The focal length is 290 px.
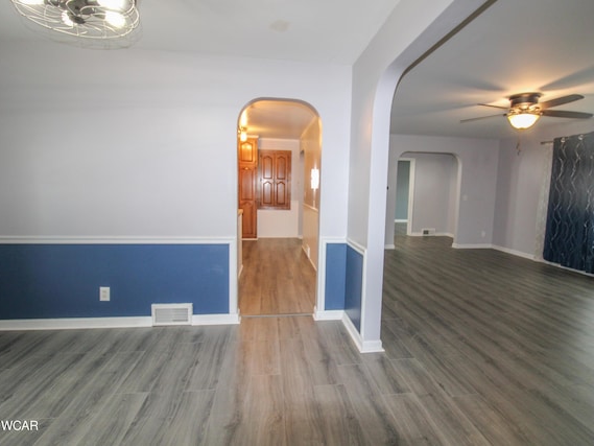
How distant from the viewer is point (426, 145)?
21.1 feet

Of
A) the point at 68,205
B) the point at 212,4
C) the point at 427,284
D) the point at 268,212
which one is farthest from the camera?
the point at 268,212

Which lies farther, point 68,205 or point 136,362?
point 68,205

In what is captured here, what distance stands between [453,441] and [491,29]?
8.89ft

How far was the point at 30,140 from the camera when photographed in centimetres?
248

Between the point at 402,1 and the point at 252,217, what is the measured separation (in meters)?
5.76

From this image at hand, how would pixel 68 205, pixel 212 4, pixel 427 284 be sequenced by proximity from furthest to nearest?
pixel 427 284 > pixel 68 205 > pixel 212 4

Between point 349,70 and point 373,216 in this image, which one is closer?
point 373,216

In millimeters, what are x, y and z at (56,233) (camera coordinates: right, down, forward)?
(-2180, 95, 2572)

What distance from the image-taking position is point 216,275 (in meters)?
2.78

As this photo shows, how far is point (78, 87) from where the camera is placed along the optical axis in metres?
2.49

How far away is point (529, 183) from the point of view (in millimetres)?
5866

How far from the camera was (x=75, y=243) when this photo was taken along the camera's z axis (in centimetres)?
260

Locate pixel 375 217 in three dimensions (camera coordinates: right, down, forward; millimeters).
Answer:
(626, -42, 2299)

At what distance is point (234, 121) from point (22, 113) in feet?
5.96

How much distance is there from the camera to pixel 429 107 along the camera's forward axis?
4122 mm

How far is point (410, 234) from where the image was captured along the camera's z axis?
8.29m

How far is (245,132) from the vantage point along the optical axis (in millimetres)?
6076

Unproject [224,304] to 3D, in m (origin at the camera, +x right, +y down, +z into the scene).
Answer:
(-0.71, 0.80, 2.82)

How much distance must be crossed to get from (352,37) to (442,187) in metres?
7.27

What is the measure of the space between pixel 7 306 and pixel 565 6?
16.1 feet

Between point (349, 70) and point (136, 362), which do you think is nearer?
point (136, 362)

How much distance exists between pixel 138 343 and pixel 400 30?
3.08 meters
